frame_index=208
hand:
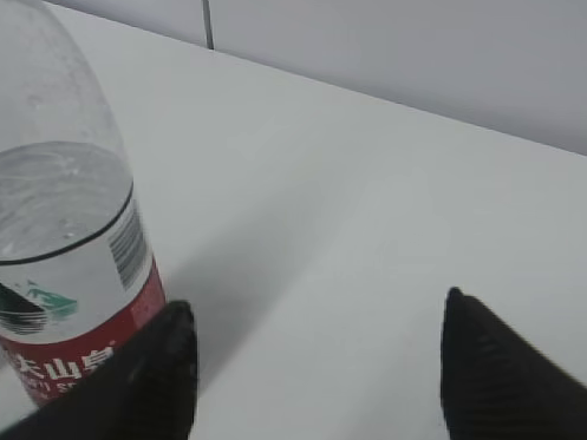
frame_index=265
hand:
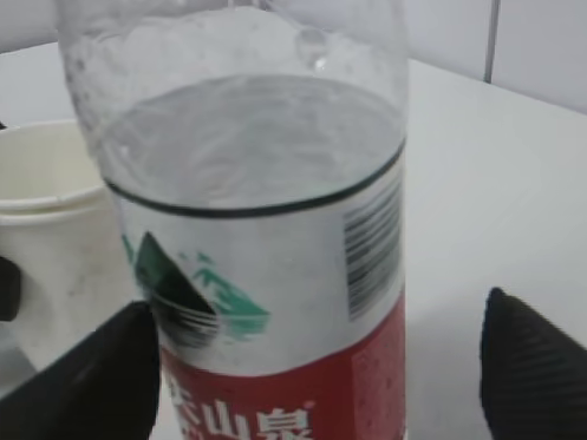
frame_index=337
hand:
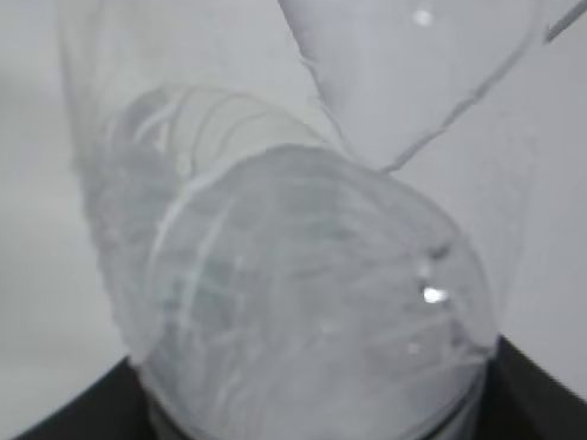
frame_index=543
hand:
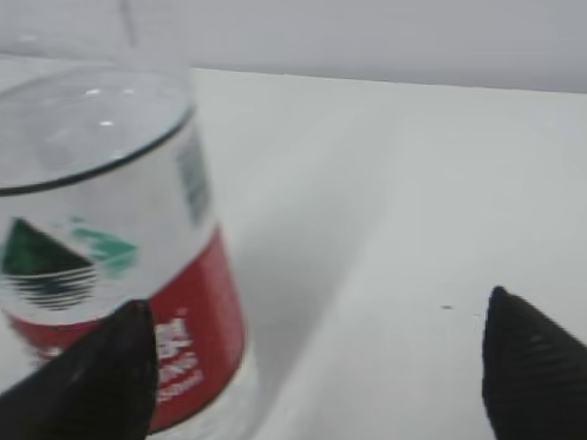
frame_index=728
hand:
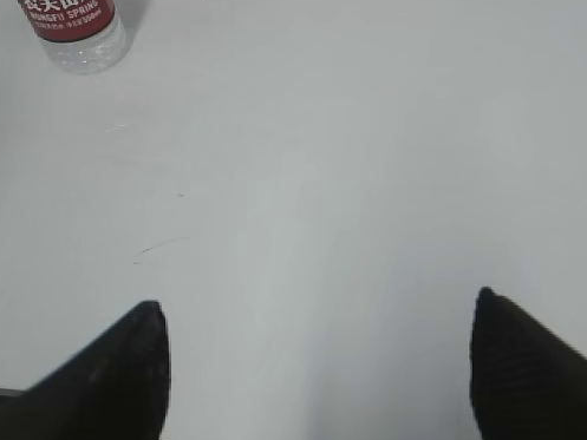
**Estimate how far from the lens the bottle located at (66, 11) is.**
42.5 centimeters

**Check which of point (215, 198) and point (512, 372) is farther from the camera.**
point (215, 198)

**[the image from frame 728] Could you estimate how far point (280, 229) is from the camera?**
38.4 centimeters

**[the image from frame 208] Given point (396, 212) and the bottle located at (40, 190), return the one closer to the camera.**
the bottle located at (40, 190)

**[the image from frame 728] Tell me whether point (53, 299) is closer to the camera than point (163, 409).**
no

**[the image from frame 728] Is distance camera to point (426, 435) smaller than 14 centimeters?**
no

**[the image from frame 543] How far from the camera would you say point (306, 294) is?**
26.2 centimeters

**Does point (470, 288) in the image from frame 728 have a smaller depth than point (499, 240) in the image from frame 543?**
no

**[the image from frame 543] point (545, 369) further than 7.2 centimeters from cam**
yes

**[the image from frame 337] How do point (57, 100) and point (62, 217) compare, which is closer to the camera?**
point (62, 217)

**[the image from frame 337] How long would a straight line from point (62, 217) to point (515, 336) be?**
25.3 centimeters

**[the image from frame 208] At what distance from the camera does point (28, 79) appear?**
16.1 centimeters

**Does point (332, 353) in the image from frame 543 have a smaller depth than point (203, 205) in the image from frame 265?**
no

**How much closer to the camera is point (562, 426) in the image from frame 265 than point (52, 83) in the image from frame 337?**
21.2 centimeters

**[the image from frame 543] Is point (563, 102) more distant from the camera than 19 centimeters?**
yes

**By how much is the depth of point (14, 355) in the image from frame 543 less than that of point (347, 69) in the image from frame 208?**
23.0 centimeters

